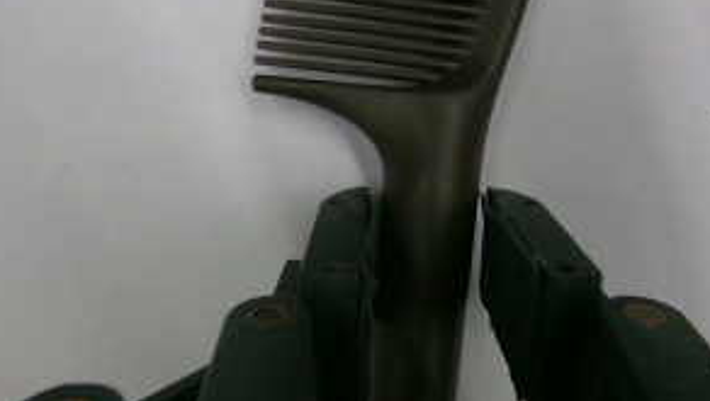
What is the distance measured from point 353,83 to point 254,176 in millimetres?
32

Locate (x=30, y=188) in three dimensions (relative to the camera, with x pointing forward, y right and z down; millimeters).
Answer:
(102, -61, -2)

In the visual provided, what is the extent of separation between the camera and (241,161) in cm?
10.5

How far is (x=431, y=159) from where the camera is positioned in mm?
84

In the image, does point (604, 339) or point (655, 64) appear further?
point (655, 64)

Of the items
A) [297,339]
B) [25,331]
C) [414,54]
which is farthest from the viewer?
[25,331]

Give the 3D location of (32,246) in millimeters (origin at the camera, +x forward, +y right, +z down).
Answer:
(104, -62, 9)

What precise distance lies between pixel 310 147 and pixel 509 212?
0.042 m

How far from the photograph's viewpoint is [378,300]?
0.089 m

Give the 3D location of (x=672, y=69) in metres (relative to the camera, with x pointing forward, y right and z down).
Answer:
(0.109, 0.068, -0.028)

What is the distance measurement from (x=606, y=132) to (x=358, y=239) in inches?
2.59

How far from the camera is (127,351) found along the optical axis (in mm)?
108

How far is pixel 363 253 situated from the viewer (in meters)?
0.075

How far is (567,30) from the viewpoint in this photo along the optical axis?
0.350 feet

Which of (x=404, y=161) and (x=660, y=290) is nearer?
(x=404, y=161)

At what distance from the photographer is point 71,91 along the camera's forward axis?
0.100 meters

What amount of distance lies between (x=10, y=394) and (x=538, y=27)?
0.423 ft

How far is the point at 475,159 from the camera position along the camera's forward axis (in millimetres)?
86

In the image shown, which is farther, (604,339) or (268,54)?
(268,54)

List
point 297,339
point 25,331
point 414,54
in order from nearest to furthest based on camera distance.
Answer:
point 297,339 < point 414,54 < point 25,331

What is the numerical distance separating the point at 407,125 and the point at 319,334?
3.5 cm

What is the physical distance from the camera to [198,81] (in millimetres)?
102

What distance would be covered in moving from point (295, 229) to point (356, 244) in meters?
0.033
